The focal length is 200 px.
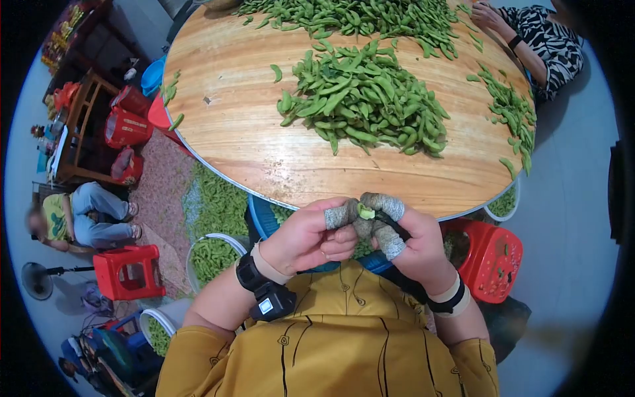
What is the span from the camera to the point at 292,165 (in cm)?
30.2

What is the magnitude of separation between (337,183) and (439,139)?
0.630ft

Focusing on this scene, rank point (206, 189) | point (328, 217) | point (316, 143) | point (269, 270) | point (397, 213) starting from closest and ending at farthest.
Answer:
point (397, 213)
point (328, 217)
point (269, 270)
point (316, 143)
point (206, 189)

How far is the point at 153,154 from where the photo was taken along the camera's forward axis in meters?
1.199

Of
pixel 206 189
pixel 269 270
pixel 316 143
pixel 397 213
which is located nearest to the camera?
pixel 397 213

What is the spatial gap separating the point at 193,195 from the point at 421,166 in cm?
124.4

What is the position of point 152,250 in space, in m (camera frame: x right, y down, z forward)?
(-1.188, 0.422, 1.089)

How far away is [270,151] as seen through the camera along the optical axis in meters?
0.307

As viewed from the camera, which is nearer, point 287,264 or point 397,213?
point 397,213

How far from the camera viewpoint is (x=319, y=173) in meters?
0.297

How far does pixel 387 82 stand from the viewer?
244 millimetres

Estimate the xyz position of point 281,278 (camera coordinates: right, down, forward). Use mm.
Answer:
(-43, 110, 244)

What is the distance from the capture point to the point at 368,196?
0.675ft

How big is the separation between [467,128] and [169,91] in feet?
2.101

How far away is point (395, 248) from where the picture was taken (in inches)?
7.60

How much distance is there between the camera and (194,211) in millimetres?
1109

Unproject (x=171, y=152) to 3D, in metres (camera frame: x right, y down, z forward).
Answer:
(-1.040, -0.291, 1.191)

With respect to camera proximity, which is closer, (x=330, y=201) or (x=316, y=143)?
(x=330, y=201)

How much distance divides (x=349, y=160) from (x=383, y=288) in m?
0.239

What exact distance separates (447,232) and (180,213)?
1.815 meters

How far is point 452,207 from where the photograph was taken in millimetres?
274

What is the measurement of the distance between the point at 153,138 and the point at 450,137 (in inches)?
70.27
